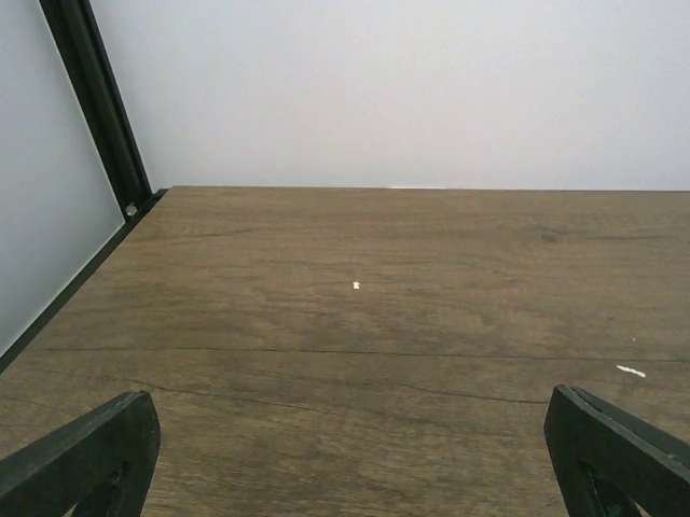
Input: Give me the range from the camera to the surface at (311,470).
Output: Roughly 20.7 cm
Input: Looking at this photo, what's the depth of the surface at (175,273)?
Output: Roughly 34.3 cm
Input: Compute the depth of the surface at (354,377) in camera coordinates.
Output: Roughly 25.2 cm
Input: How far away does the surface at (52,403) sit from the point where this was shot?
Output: Roughly 24.3 cm
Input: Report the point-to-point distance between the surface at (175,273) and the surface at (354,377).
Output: Roughly 18.1 cm
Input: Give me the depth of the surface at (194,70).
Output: Roughly 42.0 cm
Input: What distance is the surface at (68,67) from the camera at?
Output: Roughly 39.3 cm
